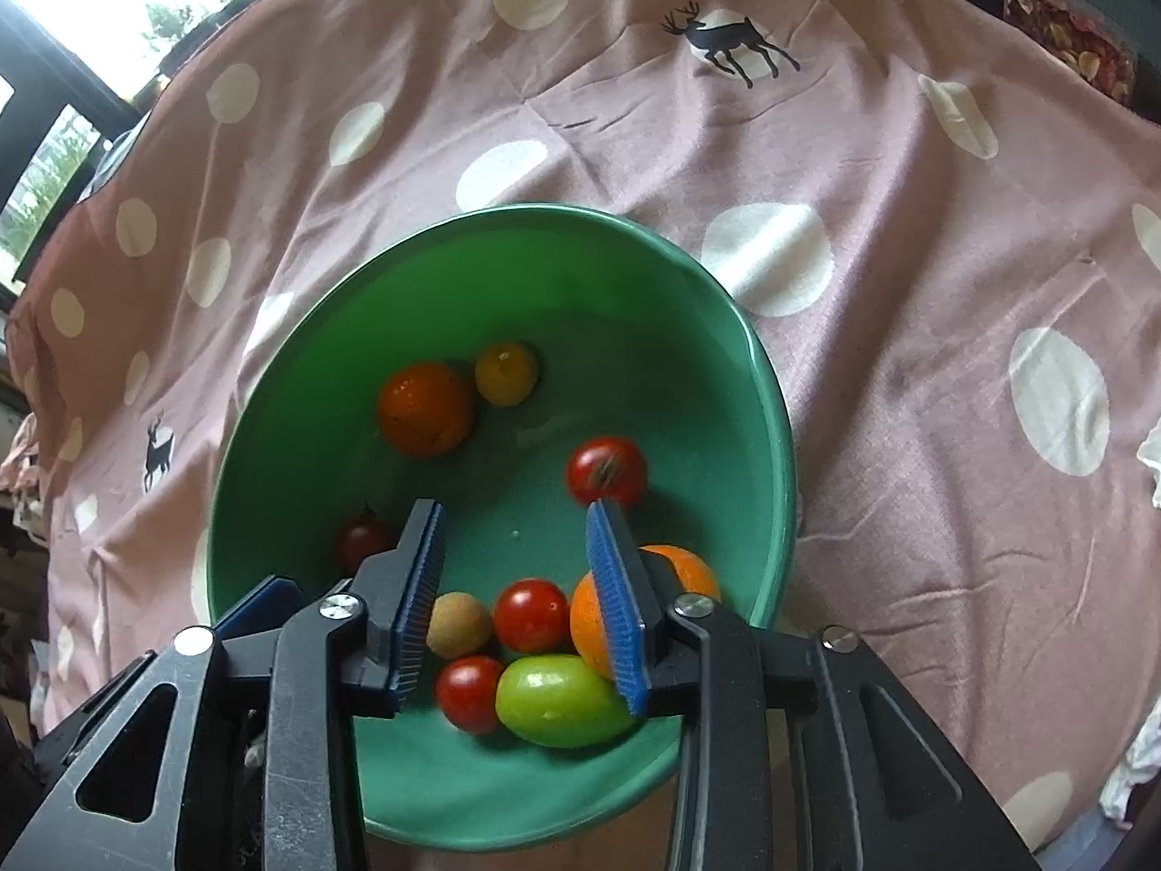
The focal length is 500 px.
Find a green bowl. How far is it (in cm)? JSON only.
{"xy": [779, 412], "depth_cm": 9.8}
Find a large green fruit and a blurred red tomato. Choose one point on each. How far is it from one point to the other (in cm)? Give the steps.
Large green fruit: pixel (564, 700), depth ≈ 13.3 cm
Blurred red tomato: pixel (608, 471), depth ≈ 17.0 cm
Offset in the image plane ≈ 7.0 cm
Depth offset = 17.0 - 13.3 = 3.7 cm
Total distance = √(offset in the image plane² + depth offset²) = √(7.0² + 3.7²) = 7.9 cm
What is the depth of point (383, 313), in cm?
20.6
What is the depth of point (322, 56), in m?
0.391
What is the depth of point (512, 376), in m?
0.211
